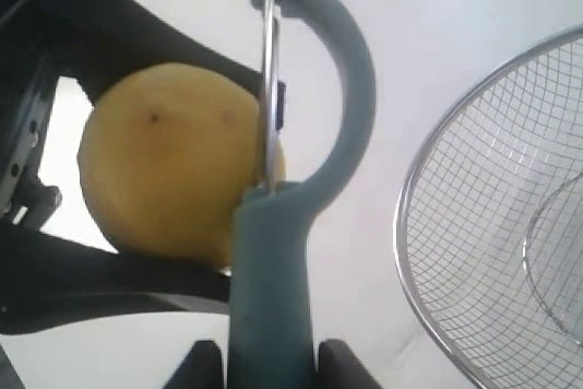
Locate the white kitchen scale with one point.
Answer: I don't see a white kitchen scale.
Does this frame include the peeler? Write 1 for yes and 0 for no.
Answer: 1
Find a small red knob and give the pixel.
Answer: I can't find the small red knob in this picture.
